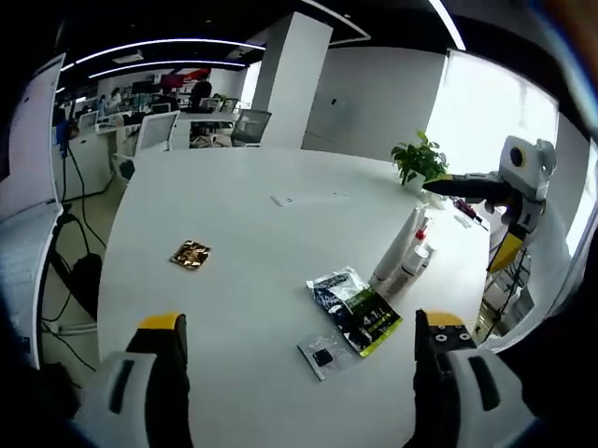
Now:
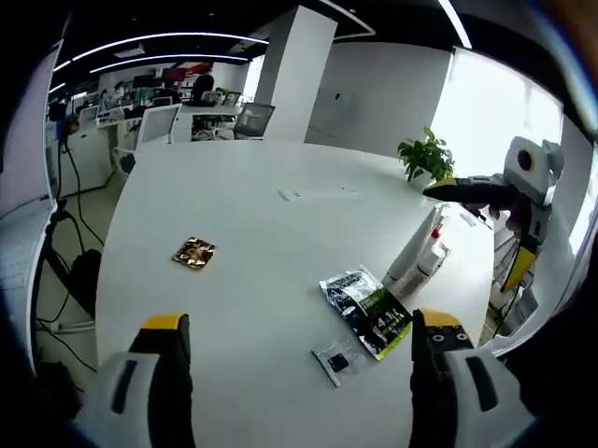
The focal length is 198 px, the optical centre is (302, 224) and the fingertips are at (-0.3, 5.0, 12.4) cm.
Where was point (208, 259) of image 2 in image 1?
[203, 260]
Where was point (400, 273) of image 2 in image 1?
[386, 274]
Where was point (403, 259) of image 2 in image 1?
[388, 259]
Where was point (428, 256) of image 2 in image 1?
[411, 256]
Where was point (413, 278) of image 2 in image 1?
[398, 278]
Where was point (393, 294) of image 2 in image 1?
[380, 294]
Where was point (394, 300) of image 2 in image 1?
[381, 299]
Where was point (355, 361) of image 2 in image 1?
[339, 356]
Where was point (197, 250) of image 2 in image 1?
[193, 252]
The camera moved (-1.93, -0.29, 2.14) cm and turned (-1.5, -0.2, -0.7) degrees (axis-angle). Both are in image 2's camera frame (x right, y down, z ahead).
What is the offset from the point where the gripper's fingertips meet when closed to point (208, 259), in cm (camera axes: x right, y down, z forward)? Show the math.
Same point in image 1: (203, 260)
Lens distortion: small
Corrected for the turn = (203, 260) rotated by (1.5, 0.2, 0.7) degrees = (204, 253)
Parallax in y = 253 - 259 = -6 px, too small to triangulate
Depth ~ 29.4 cm
Right of the camera ~ -15.4 cm
Down from the camera ~ 5.7 cm
From the fingertips = (right, down, depth) - fingertips = (-15.4, 5.7, 29.4) - (-0.3, 5.0, 12.4) = (-15.1, 0.7, 17.0) cm
Between the fingers? no
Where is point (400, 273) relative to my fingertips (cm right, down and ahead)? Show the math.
Same point in image 1: (386, 274)
Lens distortion: too large to triangulate
Depth ~ 30.3 cm
Right of the camera ~ 16.8 cm
Down from the camera ~ 8.6 cm
From the fingertips = (right, down, depth) - fingertips = (16.8, 8.6, 30.3) - (-0.3, 5.0, 12.4) = (17.1, 3.6, 17.9) cm
Between the fingers? no
